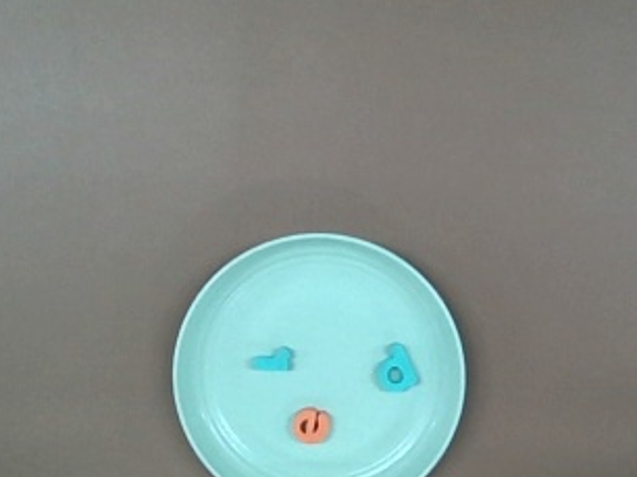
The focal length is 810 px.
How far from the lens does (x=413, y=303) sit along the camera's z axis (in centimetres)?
55.0

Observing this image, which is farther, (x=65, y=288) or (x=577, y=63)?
(x=65, y=288)

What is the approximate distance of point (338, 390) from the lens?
0.56 metres

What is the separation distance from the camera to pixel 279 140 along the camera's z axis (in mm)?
564

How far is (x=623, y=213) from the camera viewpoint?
1.785ft

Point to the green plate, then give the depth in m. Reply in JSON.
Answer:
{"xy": [227, 421], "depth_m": 0.568}

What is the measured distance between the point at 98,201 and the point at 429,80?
0.24 m

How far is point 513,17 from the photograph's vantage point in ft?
1.79

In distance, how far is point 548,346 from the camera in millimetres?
553

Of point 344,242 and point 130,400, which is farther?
point 130,400

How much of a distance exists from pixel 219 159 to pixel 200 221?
45 millimetres

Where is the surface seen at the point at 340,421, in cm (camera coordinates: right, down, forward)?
(1.6, 13.0, 56.4)

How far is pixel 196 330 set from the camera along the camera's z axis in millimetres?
556

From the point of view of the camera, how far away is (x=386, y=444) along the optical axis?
0.56 meters

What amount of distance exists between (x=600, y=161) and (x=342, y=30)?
198 mm

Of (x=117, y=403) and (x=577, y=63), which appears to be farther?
(x=117, y=403)

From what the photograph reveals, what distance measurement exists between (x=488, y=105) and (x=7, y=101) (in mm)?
334

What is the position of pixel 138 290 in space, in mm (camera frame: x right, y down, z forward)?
(-126, 38, 579)
